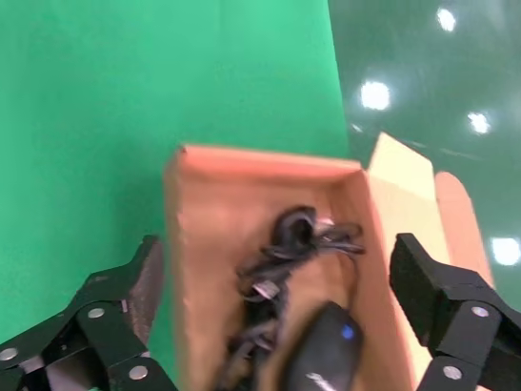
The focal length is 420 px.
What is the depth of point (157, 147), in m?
0.345
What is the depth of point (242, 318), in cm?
33.3
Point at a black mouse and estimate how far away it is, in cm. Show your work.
Pixel: (322, 363)
Edges: (293, 349), (353, 381)
Size in the image = √((353 − 293)² + (381 − 349)²) = 68 px
Actual size ≈ 5.6 cm
Distance = focal length × actual size / size in the image = 420 × 5.6 / 68 = 34.6 cm
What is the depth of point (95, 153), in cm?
31.8
